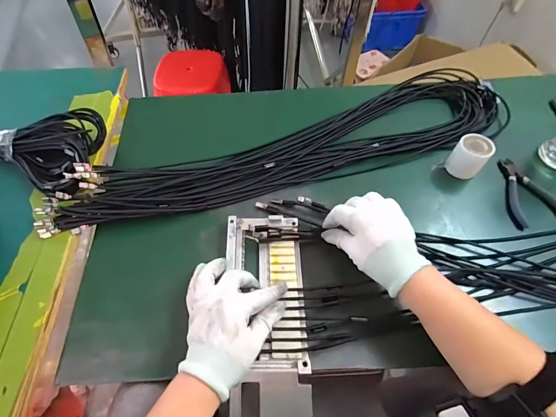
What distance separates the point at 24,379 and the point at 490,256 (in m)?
0.592

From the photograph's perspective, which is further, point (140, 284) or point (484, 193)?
point (484, 193)

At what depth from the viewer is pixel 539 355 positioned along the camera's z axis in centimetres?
31.0

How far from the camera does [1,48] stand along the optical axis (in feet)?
6.285

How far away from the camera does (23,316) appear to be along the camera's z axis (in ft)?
1.196

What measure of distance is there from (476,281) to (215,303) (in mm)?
335

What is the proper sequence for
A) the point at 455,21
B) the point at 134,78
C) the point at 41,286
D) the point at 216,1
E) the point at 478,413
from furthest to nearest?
the point at 134,78
the point at 455,21
the point at 216,1
the point at 41,286
the point at 478,413

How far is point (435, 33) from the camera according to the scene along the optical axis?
5.720ft

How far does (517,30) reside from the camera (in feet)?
4.363

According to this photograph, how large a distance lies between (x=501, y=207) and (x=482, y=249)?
0.302 feet

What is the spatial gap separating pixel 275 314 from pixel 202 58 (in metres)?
1.145

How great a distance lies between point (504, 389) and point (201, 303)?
30.7 cm

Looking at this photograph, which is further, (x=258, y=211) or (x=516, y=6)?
(x=516, y=6)

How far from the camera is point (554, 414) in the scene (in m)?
0.303

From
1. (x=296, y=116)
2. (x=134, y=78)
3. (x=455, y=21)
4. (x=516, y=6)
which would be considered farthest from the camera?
(x=134, y=78)

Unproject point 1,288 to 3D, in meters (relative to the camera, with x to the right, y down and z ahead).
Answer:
(-0.353, 0.102, 0.381)

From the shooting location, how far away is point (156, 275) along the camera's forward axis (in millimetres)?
425

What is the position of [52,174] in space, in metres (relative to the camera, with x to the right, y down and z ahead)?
(-0.348, -0.053, 0.468)

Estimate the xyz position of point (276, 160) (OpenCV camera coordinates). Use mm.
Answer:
(-5, -79, 525)

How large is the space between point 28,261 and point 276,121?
49.1 cm

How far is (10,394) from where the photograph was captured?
32.1 centimetres

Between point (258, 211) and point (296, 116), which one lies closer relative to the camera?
point (258, 211)

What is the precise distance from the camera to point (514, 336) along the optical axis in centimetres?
32.8
